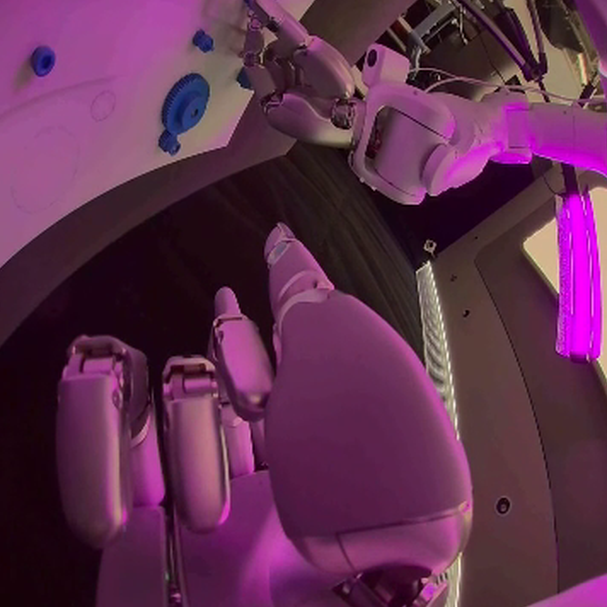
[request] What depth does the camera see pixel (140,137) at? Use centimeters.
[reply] 18.8 cm.
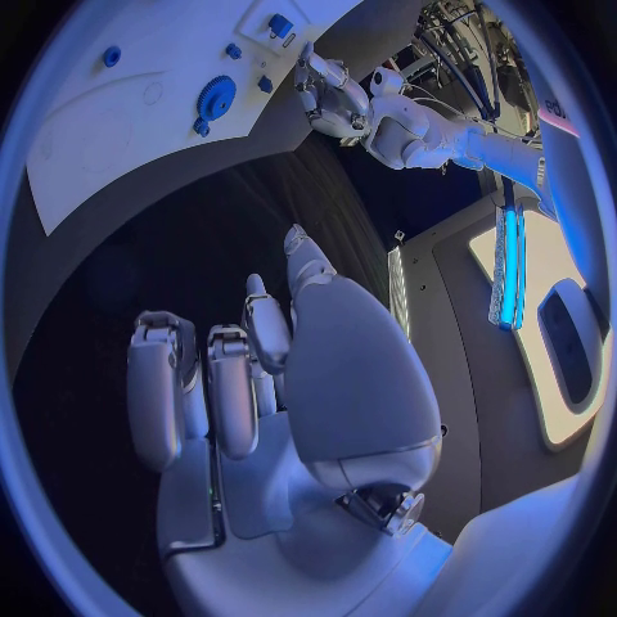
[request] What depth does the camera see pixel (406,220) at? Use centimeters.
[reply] 251.6 cm.
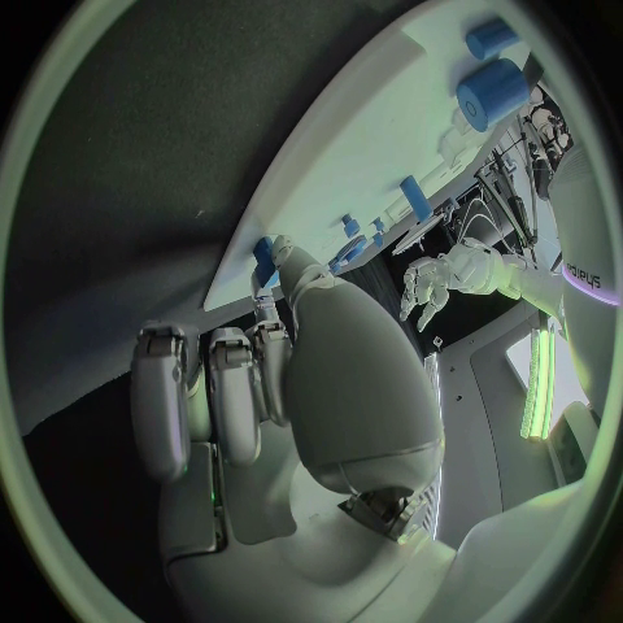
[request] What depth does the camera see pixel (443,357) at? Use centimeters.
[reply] 233.2 cm.
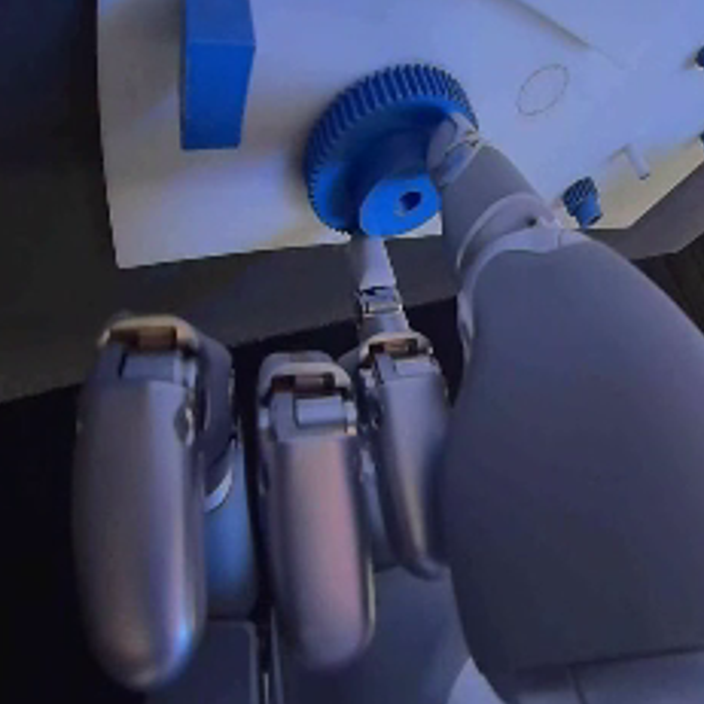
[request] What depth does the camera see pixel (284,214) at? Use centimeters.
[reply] 16.1 cm.
